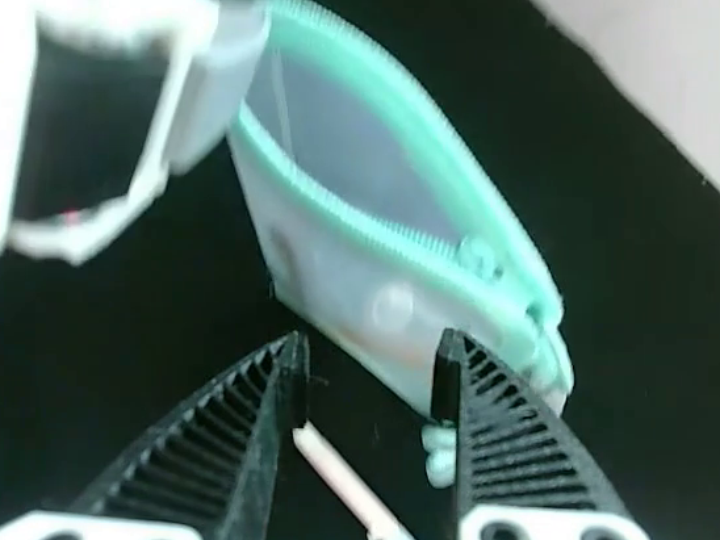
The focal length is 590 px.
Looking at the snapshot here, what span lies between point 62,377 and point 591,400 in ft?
1.004

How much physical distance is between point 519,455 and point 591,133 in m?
0.429

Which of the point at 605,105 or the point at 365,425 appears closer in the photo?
the point at 365,425

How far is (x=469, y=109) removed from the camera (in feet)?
1.502

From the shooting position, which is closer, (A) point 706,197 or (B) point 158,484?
(B) point 158,484

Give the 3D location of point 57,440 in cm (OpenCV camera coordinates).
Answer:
(-15.6, 8.8, 30.6)

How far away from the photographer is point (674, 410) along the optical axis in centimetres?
37.3

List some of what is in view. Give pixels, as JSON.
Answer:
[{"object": "pouch", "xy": [354, 208]}]

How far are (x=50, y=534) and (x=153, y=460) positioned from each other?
0.023 meters

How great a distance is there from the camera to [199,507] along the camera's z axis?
0.086 m

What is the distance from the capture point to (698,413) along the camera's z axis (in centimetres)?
37.5

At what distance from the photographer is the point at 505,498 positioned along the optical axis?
0.277ft

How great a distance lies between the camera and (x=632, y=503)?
13.48 inches

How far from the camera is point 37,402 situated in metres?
0.312

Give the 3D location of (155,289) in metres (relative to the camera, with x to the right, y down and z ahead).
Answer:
(-0.120, 0.012, 0.349)

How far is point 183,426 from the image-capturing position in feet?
0.335

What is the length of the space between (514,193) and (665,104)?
6.07 inches

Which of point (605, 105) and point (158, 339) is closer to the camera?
point (158, 339)
